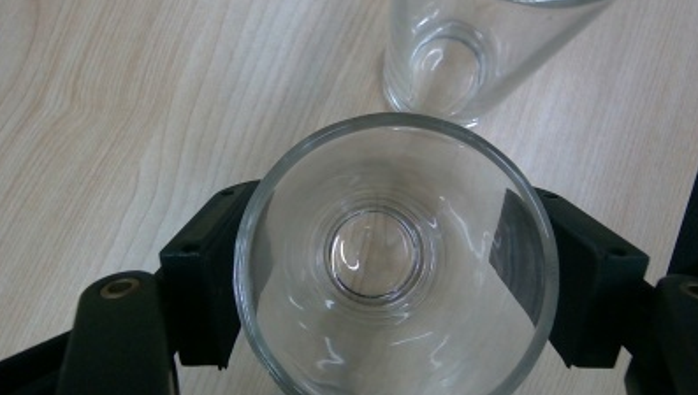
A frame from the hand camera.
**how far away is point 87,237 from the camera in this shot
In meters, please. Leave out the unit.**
0.188

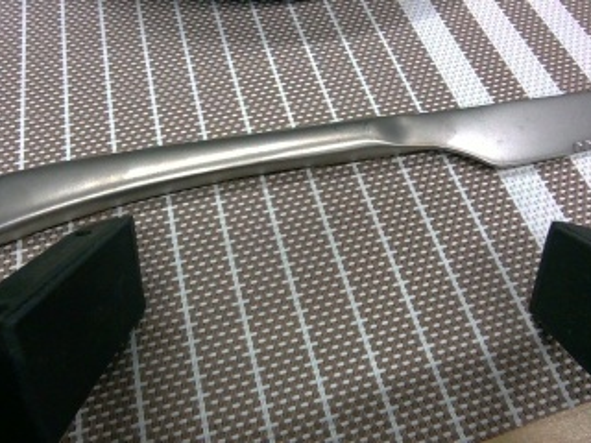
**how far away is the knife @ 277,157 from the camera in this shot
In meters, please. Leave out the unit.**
0.107

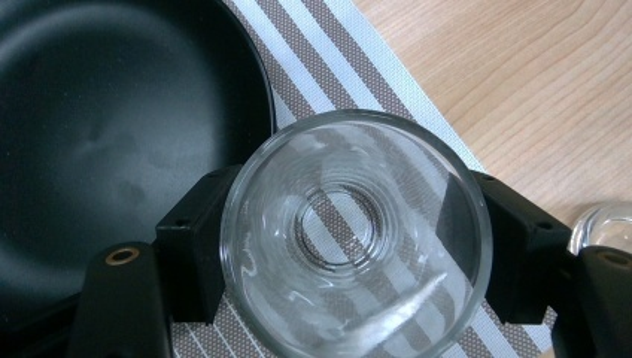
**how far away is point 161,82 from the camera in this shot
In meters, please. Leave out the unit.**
0.186

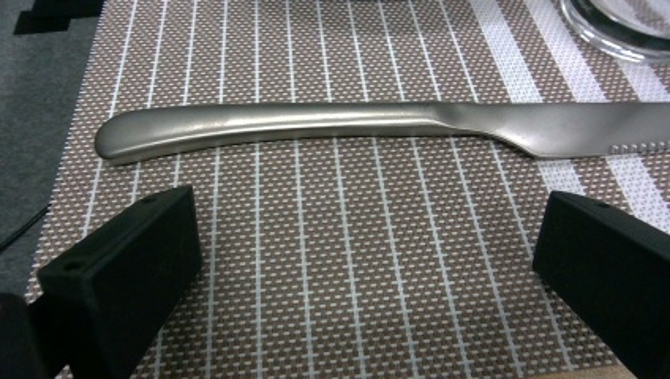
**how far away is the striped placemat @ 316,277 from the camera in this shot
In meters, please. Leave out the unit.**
0.095

